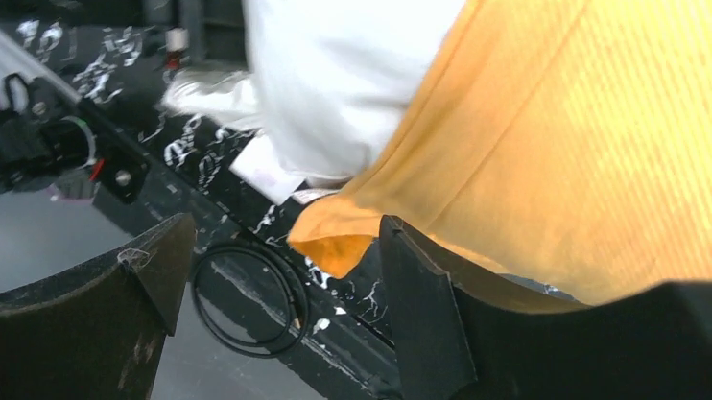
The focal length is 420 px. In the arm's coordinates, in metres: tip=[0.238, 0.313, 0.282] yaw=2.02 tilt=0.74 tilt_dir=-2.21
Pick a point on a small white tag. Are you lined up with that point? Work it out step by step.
Small white tag: pixel (255, 166)
Where the gripper would land if it went straight down: (345, 177)
Gap right in the image ≈ -0.092 m
Gap up in the image ≈ -0.016 m, ignoring height (the point only appears above the landing spot because of the viewpoint)
Image right, in the arm's axes = (cos(yaw), sin(yaw)) = (cos(2.02), sin(2.02)) = (-0.434, 0.901)
Image up, in the arm's axes = (-sin(yaw), cos(yaw)) = (-0.901, -0.434)
Move = gap right · image right + gap up · image up = -0.092 · (-0.434, 0.901) + (-0.016) · (-0.901, -0.434) = (0.054, -0.076) m
Target = tip + move = (0.238, 0.313) + (0.054, -0.076) = (0.292, 0.237) m
Length of the move = √(0.054² + (-0.076)²) = 0.093 m
Lined up (within 0.02 m)? 0.093 ≥ 0.02, so no
